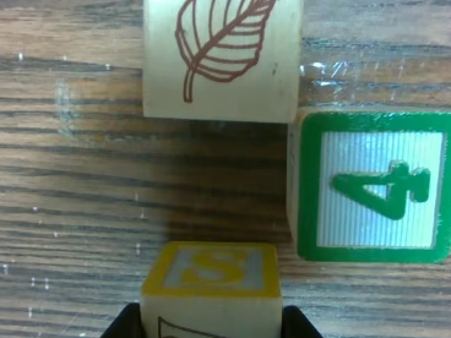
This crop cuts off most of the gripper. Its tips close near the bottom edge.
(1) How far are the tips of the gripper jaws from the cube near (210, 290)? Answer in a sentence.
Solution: The Euclidean distance from the gripper fingertips to the cube near (210, 290) is 1.7 cm.
